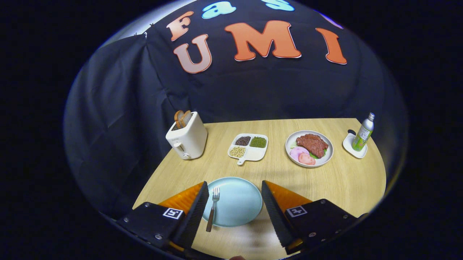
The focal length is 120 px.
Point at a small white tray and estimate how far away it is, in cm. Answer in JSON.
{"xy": [254, 152], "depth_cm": 47.2}
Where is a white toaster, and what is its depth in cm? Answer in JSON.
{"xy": [185, 138], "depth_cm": 45.1}
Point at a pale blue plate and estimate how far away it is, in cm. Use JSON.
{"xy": [238, 205], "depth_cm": 30.1}
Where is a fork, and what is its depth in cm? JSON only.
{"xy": [216, 190], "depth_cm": 36.0}
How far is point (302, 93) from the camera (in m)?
0.526
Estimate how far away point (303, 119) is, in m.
0.608
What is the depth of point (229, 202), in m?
0.315
